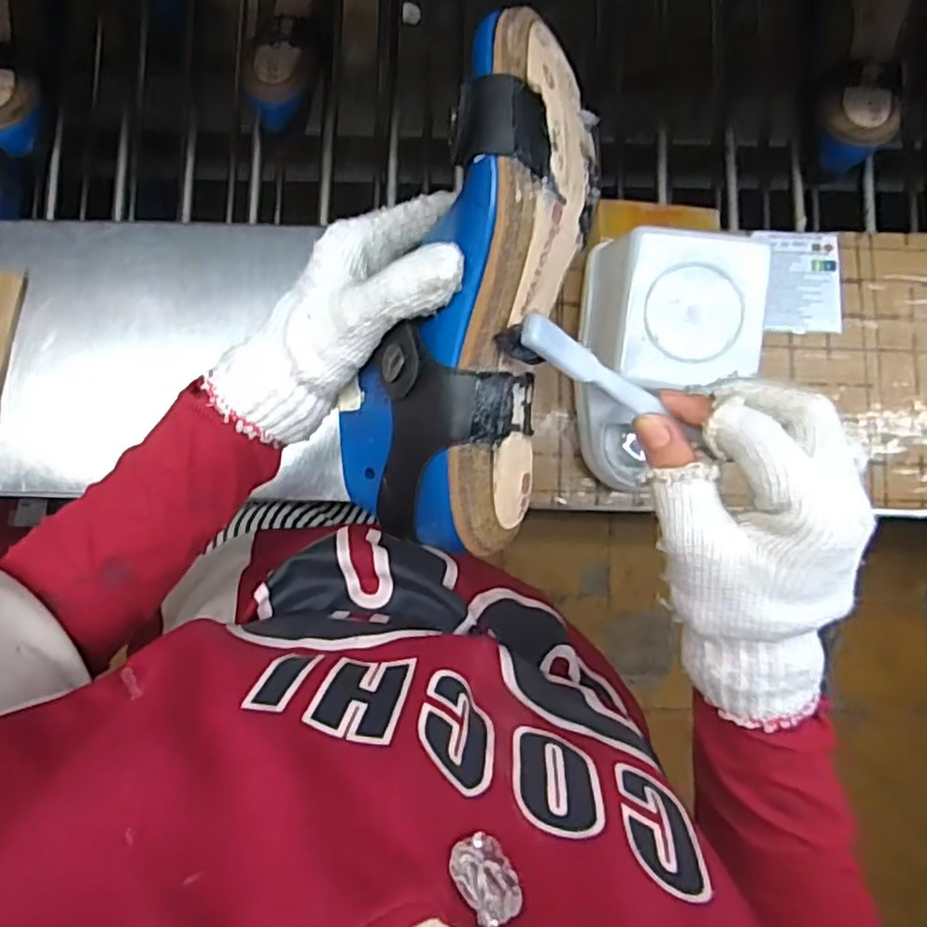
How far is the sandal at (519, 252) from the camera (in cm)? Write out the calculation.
Edges: (530, 7), (416, 541)
Actual span ≈ 23.6 cm
Apparent span = √((530 - 416)² + (541 - 7)²) = 546 px
Focal length ≈ 690 px
Distance from the camera = focal length · actual span / apparent span = 690 · 23.6 / 546 = 29.8 cm
